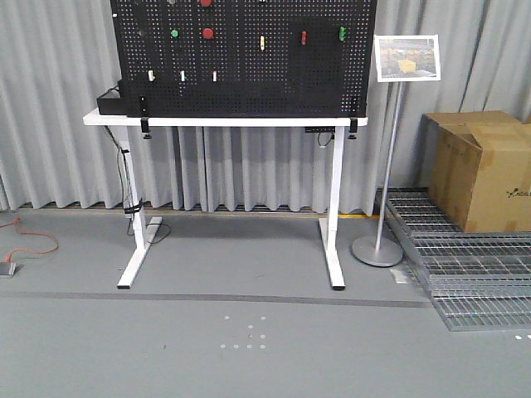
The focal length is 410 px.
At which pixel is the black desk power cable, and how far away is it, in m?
(133, 205), 2.150 m
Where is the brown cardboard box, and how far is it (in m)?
(477, 164), 1.934 m
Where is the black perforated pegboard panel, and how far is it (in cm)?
(189, 58), 157.7 cm
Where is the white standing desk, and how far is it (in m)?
(141, 228), 2.229 m
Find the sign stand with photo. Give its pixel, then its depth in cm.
(399, 59), 183.9 cm
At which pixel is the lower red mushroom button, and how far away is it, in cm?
(207, 33), 154.3 cm
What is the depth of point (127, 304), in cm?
192.2
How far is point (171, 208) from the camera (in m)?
2.660
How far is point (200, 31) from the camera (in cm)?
155.0
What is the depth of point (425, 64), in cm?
184.8
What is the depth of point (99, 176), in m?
2.743
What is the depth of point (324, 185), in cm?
254.3
